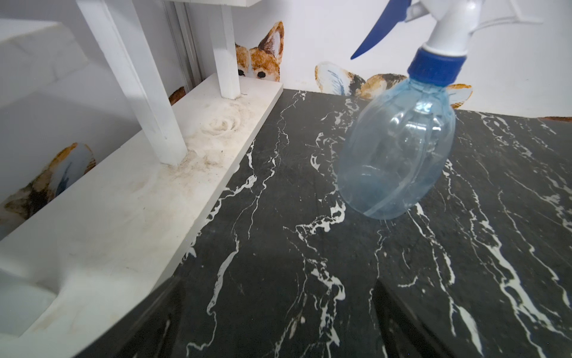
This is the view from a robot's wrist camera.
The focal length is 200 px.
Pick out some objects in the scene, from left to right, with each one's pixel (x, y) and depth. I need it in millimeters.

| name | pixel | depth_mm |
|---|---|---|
| white wooden shelf | [104, 243] | 173 |
| clear blue spray bottle | [397, 148] | 154 |

